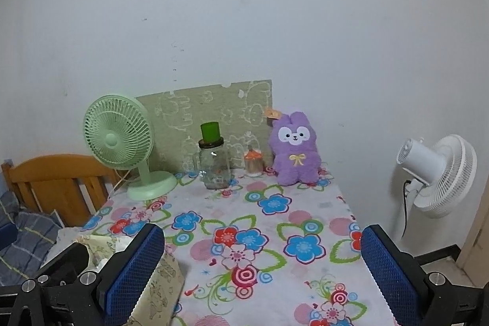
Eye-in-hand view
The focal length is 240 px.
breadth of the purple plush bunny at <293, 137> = 12 centimeters
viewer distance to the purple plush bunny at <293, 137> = 69 centimeters
